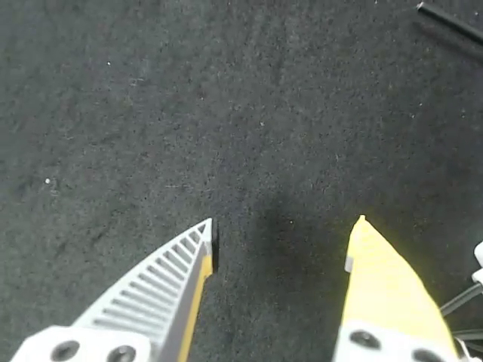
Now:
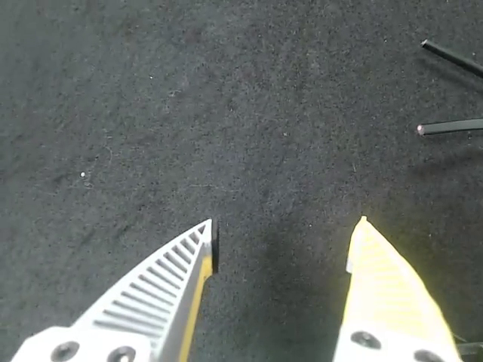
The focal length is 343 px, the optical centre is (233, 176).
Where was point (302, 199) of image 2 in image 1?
[281, 194]
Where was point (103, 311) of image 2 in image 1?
on the gripper
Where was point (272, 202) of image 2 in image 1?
[250, 199]
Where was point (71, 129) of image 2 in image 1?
[27, 130]
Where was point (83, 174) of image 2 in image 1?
[48, 181]
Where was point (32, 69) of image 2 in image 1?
out of view
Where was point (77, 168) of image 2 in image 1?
[40, 174]
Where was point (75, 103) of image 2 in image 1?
[27, 100]
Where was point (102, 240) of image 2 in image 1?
[77, 249]
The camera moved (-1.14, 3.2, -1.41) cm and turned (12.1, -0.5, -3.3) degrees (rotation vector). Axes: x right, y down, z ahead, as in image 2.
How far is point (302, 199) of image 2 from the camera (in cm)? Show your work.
Same point in image 1: (281, 194)
Lens distortion: small
Corrected for the turn = (281, 194) rotated by (-12.1, 0.5, 3.3) degrees = (283, 272)
Disparity in y = 272 − 199 = 73 px
Pixels from centre = 272 − 176 = 96 px
Depth = (focal length × move down − pixels from centre × move ahead) ÷ disparity = (343 × 3.2 − 96 × (-1.41)) ÷ 73 = (1097.6 − (-135.36)) ÷ 73 = 1232.96 ÷ 73 = 16.9 cm
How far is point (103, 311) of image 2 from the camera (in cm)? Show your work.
Same point in image 1: it moves with the camera, so can't triangulate
Estimated depth ≈ 8.4 cm
